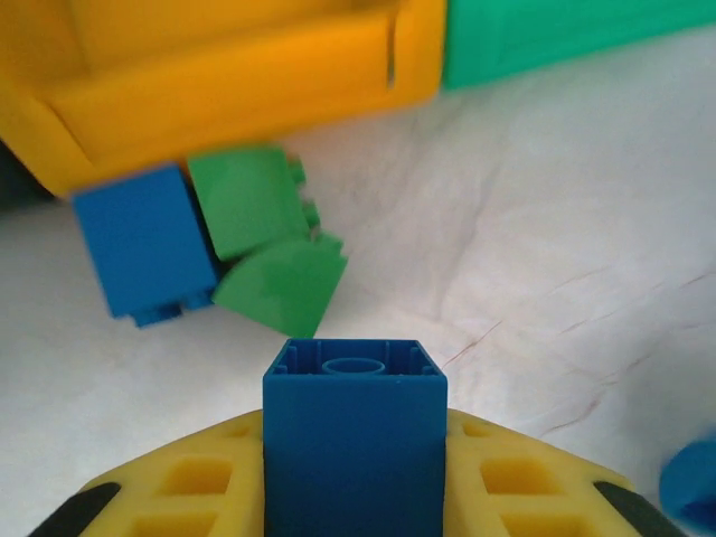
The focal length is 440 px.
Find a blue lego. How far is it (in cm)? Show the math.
Position in the image: (356, 408)
Endpoints: (263, 437), (444, 437)
Size in pixels = 444 - 263 = 181 px
True size ≈ 2.5 cm
Distance from the camera = focal length × true size / size in pixels = 440 × 2.5 / 181 = 6.1 cm
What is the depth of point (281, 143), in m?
0.16
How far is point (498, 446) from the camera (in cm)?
6.2
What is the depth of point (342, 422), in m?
0.06
